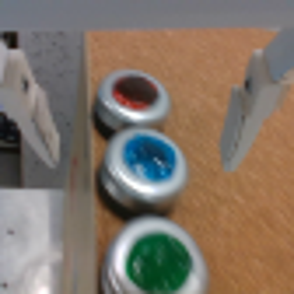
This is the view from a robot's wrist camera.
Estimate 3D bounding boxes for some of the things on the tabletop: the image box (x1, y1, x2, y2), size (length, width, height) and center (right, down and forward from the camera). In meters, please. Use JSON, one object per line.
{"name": "blue and silver button", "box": [102, 130, 189, 210], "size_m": [0.066, 0.060, 0.044], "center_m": [-0.005, 0.025, 0.293]}

